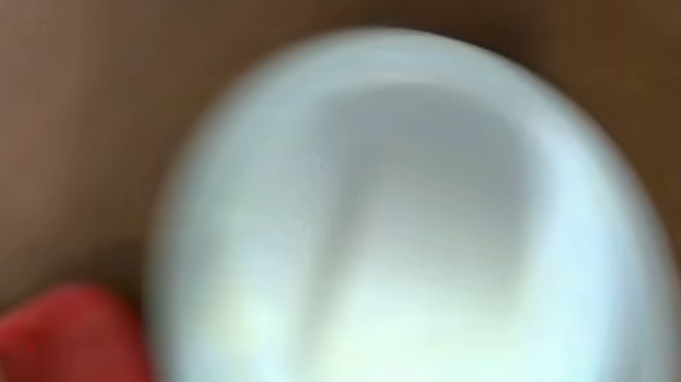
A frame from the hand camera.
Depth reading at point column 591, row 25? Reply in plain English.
About 7.3 inches from the camera.
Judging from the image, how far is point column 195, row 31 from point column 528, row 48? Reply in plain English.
My estimate is 6.3 inches.
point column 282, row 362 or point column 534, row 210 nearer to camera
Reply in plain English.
Point column 534, row 210, by the look of it.
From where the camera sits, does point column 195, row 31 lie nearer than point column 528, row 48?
No.
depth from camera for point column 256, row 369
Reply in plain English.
Close to 9.7 inches.
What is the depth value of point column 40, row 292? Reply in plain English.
Roughly 14.1 inches from the viewpoint.
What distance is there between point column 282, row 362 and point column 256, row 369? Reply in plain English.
I get 0.5 inches.
